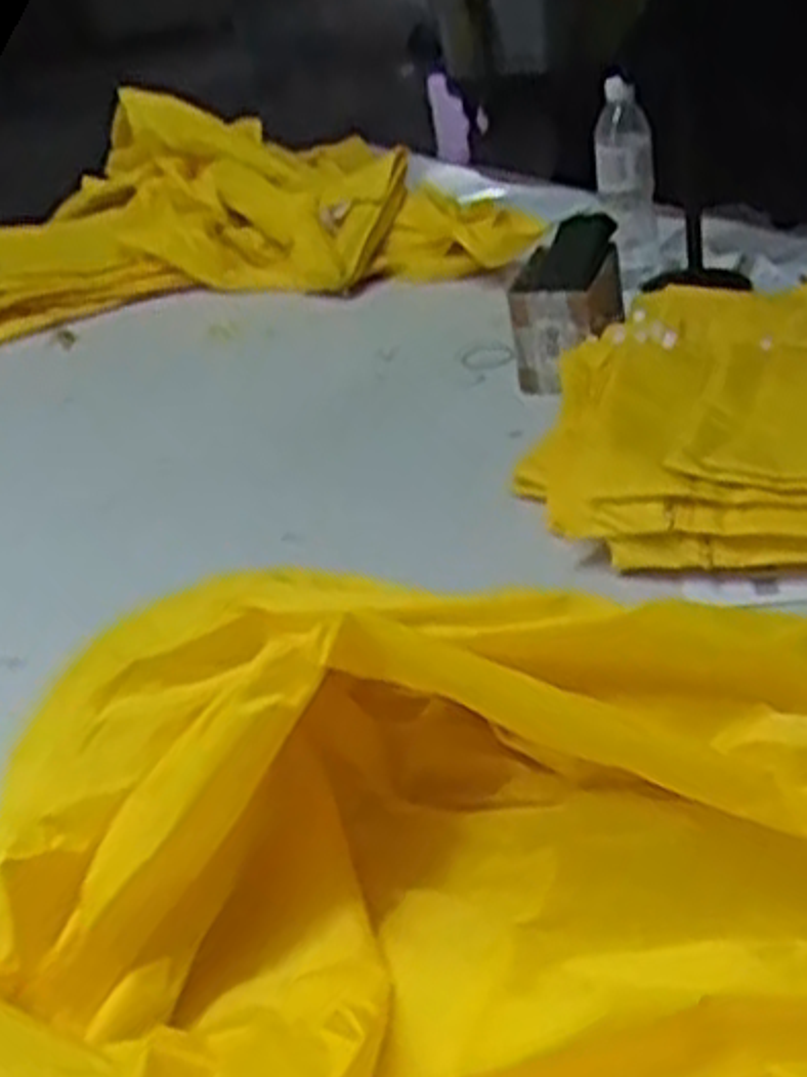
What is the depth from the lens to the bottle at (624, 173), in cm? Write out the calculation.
Edges: (613, 74), (625, 247)
Actual span parallel to the image plane ≈ 19.0 cm
Span in pixels = √((625 − 613)² + (247 − 74)²) = 173 px
Focal length ≈ 1280 px
Depth = focal length × actual span / span in pixels = 1280 × 19.0 / 173 = 140.6 cm
